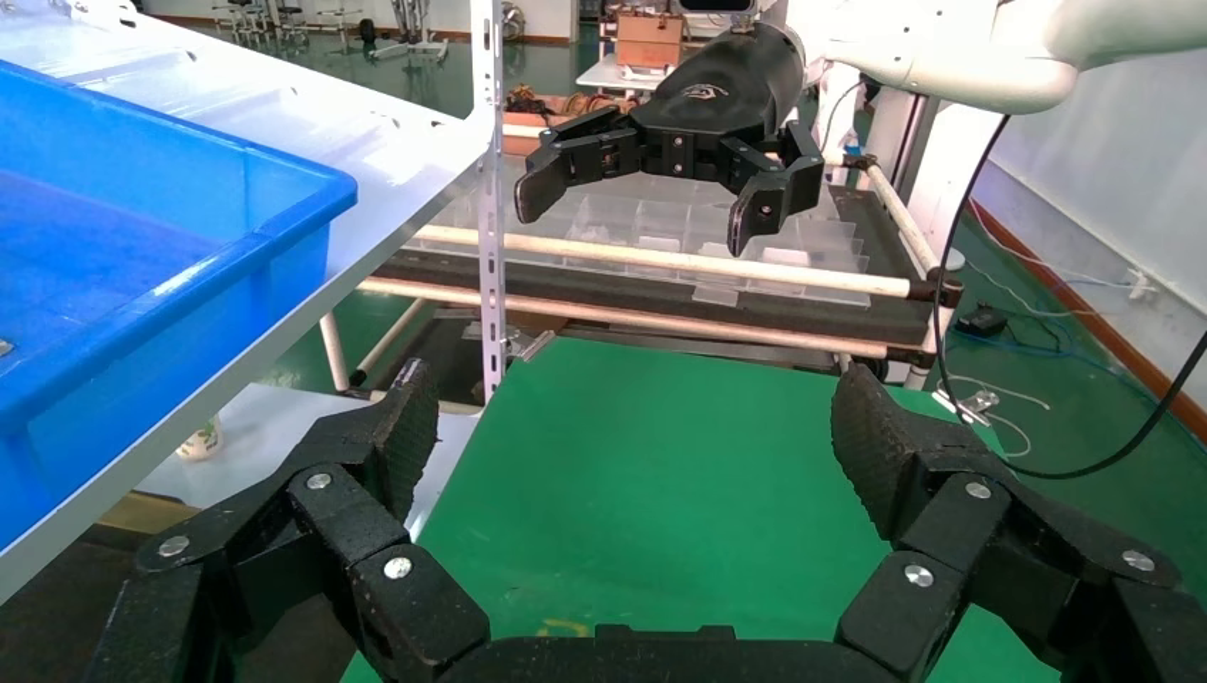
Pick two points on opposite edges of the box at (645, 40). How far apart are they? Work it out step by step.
Real size ≈ 36.3 cm
Edge pixels: (617, 40), (681, 42)
Size in pixels = √((681 - 617)² + (42 - 40)²) = 64 px
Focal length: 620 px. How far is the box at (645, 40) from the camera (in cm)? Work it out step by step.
Distance = focal length × real size / size in pixels = 620 × 36.3 / 64 = 351.7 cm
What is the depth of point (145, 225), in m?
0.415
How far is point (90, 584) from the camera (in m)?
0.556
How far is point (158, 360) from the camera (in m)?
0.249
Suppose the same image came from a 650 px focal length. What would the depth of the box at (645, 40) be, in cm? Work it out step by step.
Distance = focal length × real size / size in pixels = 650 × 36.3 / 64 = 368.7 cm
